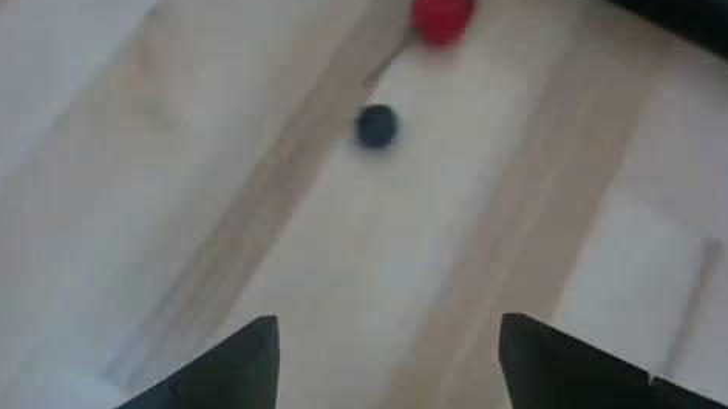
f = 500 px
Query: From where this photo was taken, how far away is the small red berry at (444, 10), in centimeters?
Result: 17.5 cm
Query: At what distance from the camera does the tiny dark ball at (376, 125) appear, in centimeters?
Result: 17.3 cm
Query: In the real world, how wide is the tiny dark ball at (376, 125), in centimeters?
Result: 1.5 cm
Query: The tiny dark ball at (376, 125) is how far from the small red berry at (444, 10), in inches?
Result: 1.9 in
